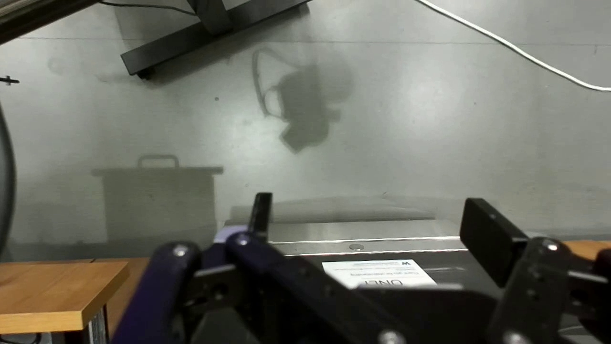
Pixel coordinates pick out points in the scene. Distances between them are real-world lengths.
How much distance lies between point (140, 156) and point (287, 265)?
1.179 meters

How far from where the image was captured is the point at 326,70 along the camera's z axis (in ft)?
3.821

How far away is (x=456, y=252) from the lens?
0.901m

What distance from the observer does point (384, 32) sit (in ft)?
3.840

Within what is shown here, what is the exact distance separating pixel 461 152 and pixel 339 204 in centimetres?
47.4

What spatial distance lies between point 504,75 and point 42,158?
5.150 ft

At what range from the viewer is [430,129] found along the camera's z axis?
4.026 ft

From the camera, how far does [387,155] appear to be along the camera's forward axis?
1.226m

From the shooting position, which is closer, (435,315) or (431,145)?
(435,315)

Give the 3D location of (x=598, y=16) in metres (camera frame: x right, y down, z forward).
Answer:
(1.004, -0.536, 1.203)

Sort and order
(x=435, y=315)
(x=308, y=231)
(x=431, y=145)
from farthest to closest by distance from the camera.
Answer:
1. (x=431, y=145)
2. (x=308, y=231)
3. (x=435, y=315)

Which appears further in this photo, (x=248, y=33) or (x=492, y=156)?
(x=492, y=156)

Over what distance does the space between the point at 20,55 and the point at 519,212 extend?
175.4 centimetres

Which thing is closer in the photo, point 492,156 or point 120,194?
point 120,194

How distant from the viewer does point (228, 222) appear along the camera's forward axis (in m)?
1.194

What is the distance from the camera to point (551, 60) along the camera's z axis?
3.988 feet

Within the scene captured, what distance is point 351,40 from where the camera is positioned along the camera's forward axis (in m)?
1.162

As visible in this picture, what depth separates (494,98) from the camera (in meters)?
1.230

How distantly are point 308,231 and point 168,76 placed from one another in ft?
2.180

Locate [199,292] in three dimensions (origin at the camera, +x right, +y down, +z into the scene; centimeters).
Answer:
(-3.3, 3.7, 10.8)

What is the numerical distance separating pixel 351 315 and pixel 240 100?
1125 millimetres

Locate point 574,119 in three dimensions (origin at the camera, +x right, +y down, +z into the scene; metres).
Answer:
(0.962, -0.190, 1.253)

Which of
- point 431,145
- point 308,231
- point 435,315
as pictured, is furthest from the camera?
point 431,145
